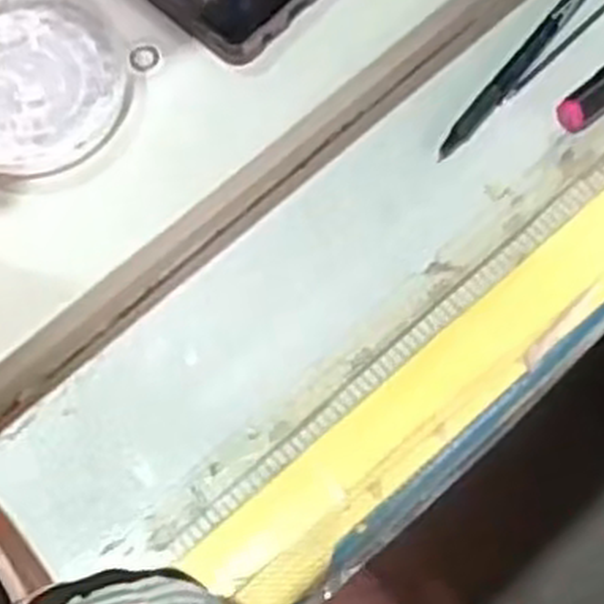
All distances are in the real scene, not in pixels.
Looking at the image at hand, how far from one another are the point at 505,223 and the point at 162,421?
0.624 ft

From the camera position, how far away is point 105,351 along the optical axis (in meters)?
0.460

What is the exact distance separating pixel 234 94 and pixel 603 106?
0.181m

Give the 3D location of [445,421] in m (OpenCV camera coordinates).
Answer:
(0.064, 0.054, 0.446)

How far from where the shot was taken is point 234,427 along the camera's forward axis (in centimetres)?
44.8

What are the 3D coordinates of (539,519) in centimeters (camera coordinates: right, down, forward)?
(28.6, 26.2, 117.6)

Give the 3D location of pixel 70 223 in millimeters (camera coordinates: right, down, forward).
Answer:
(-99, -32, 428)

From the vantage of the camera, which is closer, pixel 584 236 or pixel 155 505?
pixel 155 505

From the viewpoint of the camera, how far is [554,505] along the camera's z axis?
118.6cm

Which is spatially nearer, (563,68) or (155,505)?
(155,505)

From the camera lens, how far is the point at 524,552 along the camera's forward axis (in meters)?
1.160

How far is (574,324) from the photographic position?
18.31 inches

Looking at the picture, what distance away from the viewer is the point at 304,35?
0.456 metres

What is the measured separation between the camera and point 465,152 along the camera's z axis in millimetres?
496

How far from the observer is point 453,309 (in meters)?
0.470

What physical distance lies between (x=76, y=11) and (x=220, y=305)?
5.73 inches

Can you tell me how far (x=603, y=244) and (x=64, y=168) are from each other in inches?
9.87

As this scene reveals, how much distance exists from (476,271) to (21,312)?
211 millimetres

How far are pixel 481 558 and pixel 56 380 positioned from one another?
2.637ft

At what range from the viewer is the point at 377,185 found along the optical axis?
0.487 meters
